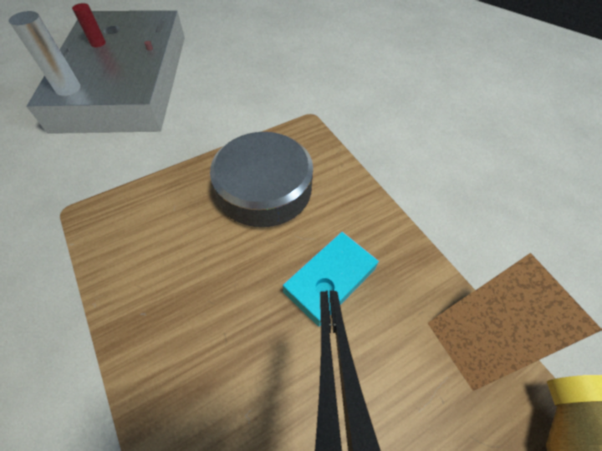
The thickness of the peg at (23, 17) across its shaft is 2 centimetres.
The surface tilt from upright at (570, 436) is 19°.
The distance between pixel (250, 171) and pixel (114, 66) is 21 centimetres.
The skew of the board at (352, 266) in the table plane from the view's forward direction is 44°.
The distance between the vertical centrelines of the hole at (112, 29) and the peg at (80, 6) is 3 centimetres.
